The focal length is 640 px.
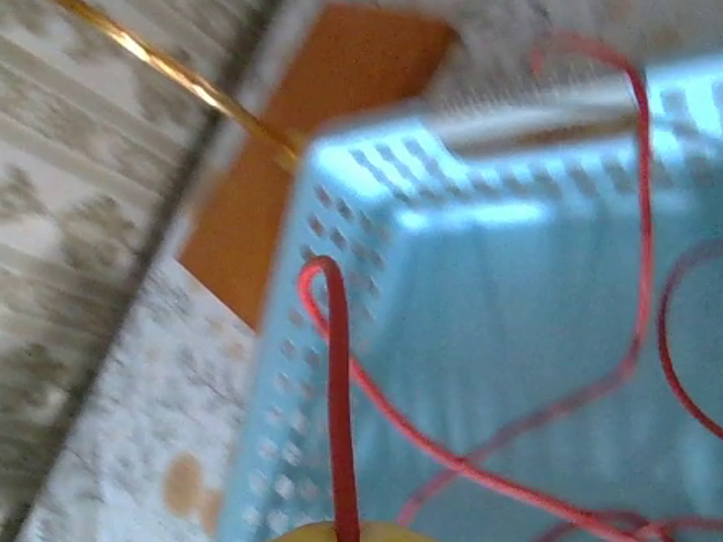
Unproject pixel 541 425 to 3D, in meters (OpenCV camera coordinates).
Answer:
(0.077, 0.066, 0.270)

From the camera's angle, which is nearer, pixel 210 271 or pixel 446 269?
pixel 446 269

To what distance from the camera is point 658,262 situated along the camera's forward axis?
0.872ft

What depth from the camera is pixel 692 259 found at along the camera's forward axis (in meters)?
0.258

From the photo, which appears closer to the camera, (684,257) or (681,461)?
(681,461)

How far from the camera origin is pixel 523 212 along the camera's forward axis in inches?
12.07

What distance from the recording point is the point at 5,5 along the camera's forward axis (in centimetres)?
44.9

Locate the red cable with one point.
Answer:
[337,412]

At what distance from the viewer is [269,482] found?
26.9cm

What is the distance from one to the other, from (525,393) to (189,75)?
24.6 centimetres

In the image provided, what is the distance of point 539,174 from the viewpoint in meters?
0.275

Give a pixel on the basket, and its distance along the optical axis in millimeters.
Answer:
[285,396], 279 millimeters

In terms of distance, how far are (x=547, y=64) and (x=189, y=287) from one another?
0.920ft

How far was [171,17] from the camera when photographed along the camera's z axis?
53.2 centimetres

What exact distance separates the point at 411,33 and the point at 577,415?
242 millimetres

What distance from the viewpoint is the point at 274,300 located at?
0.278 m

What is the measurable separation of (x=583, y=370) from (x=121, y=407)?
13.45 inches

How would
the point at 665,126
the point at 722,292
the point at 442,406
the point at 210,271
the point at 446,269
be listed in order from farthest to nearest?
the point at 210,271 → the point at 446,269 → the point at 442,406 → the point at 722,292 → the point at 665,126

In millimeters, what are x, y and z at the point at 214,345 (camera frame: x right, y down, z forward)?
(-99, 51, 423)
